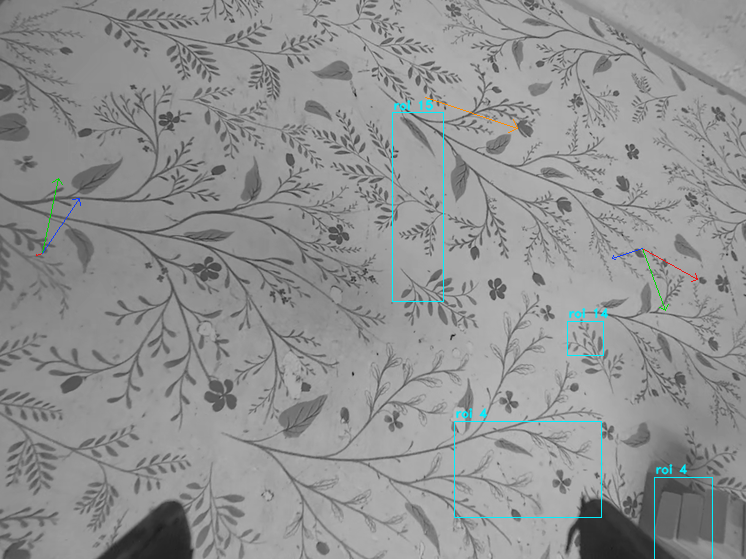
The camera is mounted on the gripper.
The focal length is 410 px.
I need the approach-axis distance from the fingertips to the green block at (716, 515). around 4 inches
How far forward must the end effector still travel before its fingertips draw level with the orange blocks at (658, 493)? around 5 inches
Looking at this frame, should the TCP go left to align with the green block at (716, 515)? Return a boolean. false
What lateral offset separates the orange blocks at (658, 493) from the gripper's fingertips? 8 inches to the right
